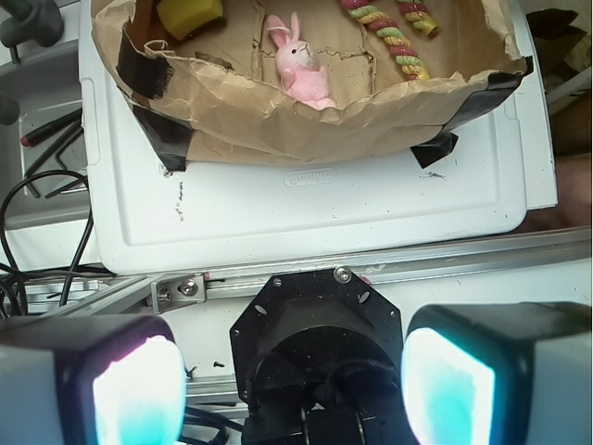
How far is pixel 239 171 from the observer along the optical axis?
0.279m

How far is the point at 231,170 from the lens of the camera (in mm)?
280

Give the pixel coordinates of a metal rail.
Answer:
(371, 269)

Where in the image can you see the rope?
[395, 36]
